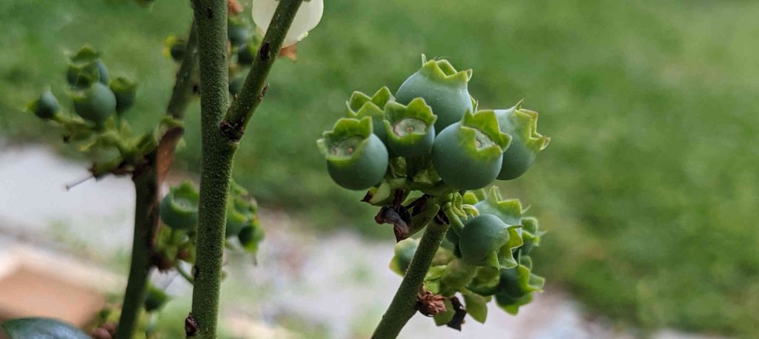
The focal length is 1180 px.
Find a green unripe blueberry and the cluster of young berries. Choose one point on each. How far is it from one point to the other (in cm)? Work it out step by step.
Green unripe blueberry: pixel (470, 151), depth: about 13.5 cm
Cluster of young berries: pixel (445, 184), depth: about 14.3 cm
Difference across the image: about 0.5 cm
Depth difference = 14.3 - 13.5 = 0.8 cm
Distance = sqrt(difference across the image^2 + depth difference^2) = sqrt(0.5^2 + 0.8^2) = 0.9 cm
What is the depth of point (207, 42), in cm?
14.9
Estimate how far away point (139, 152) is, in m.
0.196
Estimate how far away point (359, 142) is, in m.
0.137
